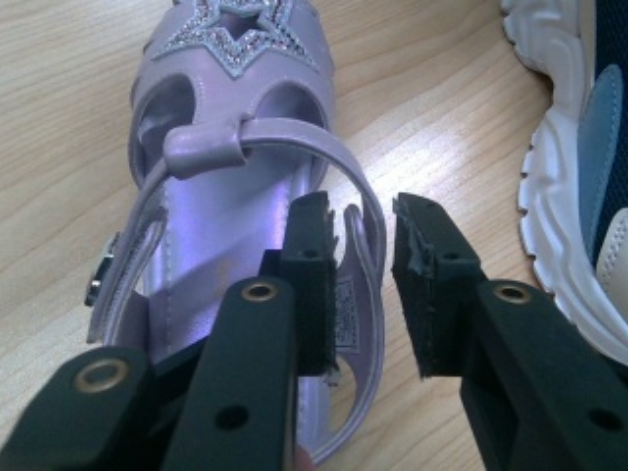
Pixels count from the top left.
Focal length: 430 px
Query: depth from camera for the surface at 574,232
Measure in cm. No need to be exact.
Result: 14
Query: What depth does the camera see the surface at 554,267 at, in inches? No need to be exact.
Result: 6
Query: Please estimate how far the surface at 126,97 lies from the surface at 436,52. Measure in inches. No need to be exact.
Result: 5
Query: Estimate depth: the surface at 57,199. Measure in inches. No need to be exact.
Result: 6
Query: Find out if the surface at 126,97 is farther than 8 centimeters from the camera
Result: yep
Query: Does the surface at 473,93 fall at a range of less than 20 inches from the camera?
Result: yep
